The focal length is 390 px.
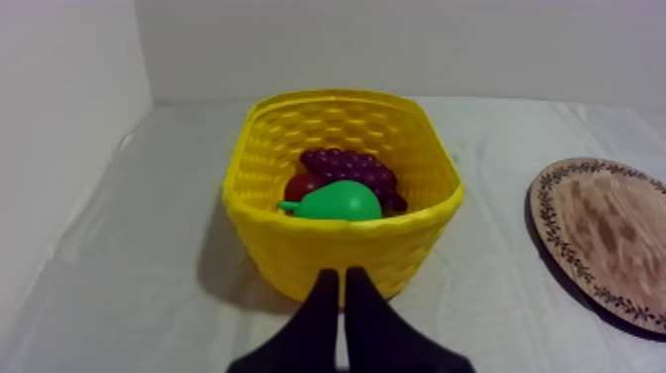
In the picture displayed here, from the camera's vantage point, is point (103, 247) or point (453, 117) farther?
point (453, 117)

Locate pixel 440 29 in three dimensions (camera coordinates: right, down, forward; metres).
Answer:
(0.184, -0.275, 0.596)

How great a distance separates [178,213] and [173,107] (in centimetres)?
32.0

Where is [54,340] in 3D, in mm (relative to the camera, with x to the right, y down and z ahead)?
(-268, 145, 275)

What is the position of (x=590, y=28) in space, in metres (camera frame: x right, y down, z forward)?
(0.500, -0.314, 0.571)

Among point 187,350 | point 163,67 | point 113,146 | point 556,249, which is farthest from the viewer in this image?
point 163,67

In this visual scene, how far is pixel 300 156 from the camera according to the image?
442 mm

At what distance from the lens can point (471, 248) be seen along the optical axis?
1.217 feet

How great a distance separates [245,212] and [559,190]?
1.255ft

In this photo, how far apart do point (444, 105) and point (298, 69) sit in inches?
10.21

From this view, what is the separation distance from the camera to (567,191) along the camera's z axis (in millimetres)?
420

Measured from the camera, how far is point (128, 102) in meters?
0.568

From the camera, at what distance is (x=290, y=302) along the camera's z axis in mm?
327

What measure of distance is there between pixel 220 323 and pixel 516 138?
0.486 metres

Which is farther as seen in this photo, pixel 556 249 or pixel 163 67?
pixel 163 67

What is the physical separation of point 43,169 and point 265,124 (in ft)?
0.910

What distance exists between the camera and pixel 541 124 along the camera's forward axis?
576 millimetres

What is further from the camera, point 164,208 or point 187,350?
point 164,208

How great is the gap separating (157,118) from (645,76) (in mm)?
1018

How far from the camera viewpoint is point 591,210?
1.290ft

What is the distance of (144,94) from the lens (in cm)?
62.6

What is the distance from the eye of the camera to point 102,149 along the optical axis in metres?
0.496

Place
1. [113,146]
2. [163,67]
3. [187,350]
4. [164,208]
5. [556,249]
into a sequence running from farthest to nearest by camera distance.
[163,67]
[113,146]
[164,208]
[556,249]
[187,350]
